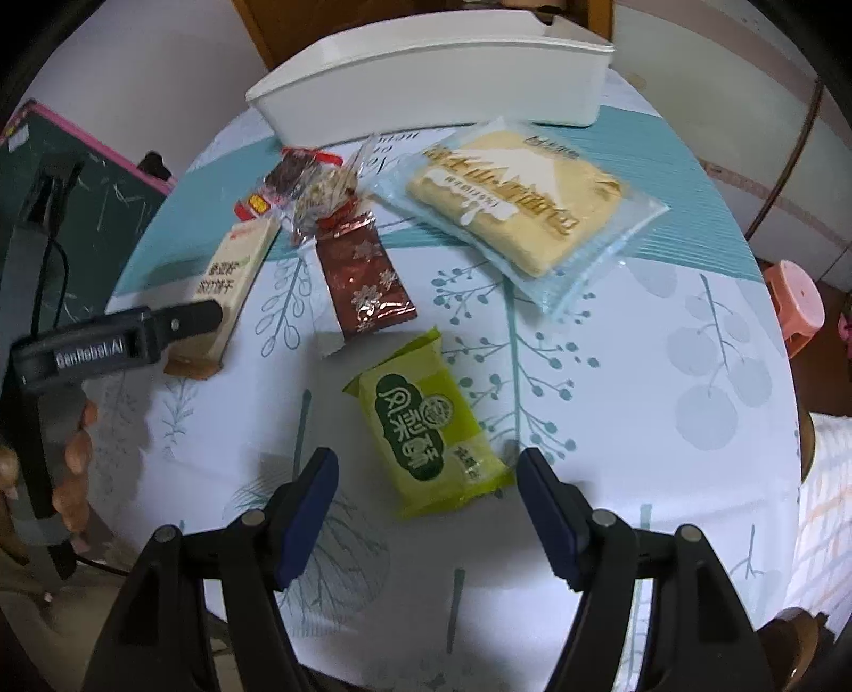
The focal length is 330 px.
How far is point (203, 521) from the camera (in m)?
0.141
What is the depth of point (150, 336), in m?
0.100
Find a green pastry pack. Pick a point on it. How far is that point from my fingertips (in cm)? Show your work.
Where the fingertips would meet: at (429, 456), depth: about 12.9 cm
Green pastry pack: at (426, 421), depth: about 12.4 cm
Forward = object depth - fingertip depth = 12.4 - 12.9 = -0.5 cm
Right of the fingertips: about -0.1 cm
Down from the fingertips: about -1.5 cm
Straight-line distance = sqrt(forward^2 + right^2 + down^2) = sqrt((-0.5)^2 + (-0.1)^2 + (-1.5)^2) = 1.6 cm
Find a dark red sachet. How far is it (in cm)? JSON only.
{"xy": [362, 277], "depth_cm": 16.0}
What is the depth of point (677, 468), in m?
0.111
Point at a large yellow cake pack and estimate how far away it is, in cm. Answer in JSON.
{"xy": [517, 197], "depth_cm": 14.1}
